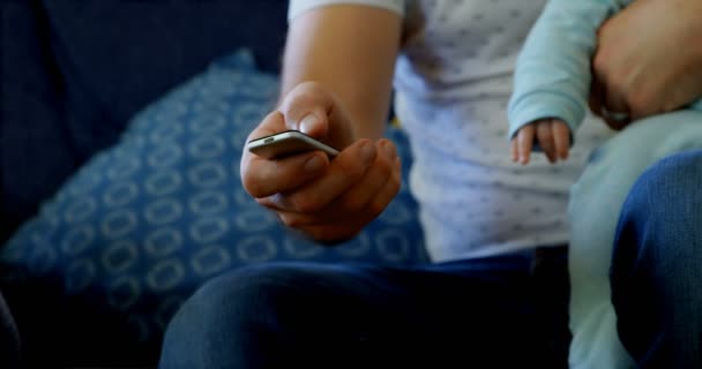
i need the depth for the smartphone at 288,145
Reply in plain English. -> The estimated depth of the smartphone at 288,145 from the camera is 0.880 meters.
